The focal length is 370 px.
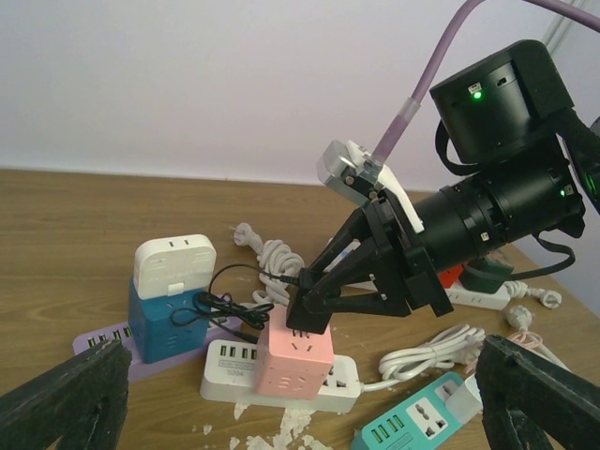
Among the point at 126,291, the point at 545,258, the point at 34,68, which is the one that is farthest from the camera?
the point at 545,258

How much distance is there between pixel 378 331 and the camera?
1.603 ft

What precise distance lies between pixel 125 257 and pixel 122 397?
419 mm

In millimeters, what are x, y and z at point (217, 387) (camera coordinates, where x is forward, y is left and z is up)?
(342, 75, -148)

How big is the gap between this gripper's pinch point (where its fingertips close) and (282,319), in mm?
252

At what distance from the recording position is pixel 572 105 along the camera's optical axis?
22.7 centimetres

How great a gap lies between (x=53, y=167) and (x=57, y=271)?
25.6 cm

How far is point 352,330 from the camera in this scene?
1.566 feet

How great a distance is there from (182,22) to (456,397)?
60.2 centimetres

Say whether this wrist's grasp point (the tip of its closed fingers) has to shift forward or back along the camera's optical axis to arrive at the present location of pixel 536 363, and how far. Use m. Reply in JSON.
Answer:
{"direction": "back", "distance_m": 0.020}

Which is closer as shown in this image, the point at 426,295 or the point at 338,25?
the point at 426,295

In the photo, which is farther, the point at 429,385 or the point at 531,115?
the point at 429,385

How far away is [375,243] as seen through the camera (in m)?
0.256

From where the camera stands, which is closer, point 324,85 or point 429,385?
point 429,385

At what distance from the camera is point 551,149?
24.1 cm

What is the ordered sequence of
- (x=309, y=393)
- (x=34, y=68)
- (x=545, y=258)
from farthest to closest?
(x=545, y=258) → (x=34, y=68) → (x=309, y=393)

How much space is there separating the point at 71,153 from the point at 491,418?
0.676m

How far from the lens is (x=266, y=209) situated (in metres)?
0.652

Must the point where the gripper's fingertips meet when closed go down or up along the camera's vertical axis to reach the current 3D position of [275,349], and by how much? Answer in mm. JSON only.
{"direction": "down", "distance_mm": 68}

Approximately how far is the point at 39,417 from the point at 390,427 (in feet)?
1.163

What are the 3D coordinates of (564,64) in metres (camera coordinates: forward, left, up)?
(0.774, -0.567, 0.351)

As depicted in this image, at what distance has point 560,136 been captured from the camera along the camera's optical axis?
0.230m

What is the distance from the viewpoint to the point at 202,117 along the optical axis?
634 millimetres

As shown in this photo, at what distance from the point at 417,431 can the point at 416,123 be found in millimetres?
647

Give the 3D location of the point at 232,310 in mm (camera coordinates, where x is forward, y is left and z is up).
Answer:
(334, 59, -74)

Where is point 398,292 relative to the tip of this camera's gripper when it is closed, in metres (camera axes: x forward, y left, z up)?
(0.168, -0.071, -0.011)

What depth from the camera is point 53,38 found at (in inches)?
19.45
